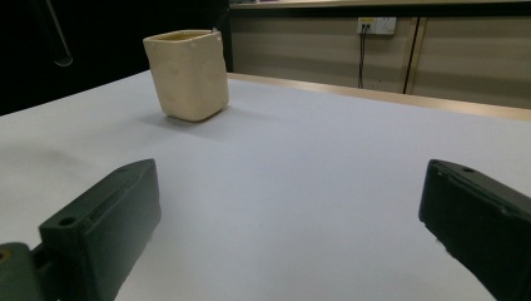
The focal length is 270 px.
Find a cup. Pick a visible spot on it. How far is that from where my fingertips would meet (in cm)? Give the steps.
Where the fingertips would meet: pixel (286, 166), depth ~ 11.2 cm
Cup: pixel (183, 52), depth ~ 32.3 cm
Forward = object depth - fingertip depth = 32.3 - 11.2 = 21.1 cm
Right of the fingertips ~ -10.6 cm
Down from the fingertips ~ -12.3 cm
Straight-line distance = sqrt(forward**2 + right**2 + down**2) = sqrt(21.1**2 + (-10.6)**2 + (-12.3)**2) = 26.6 cm
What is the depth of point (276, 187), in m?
0.248
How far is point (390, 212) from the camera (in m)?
0.212
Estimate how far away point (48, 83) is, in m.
0.663
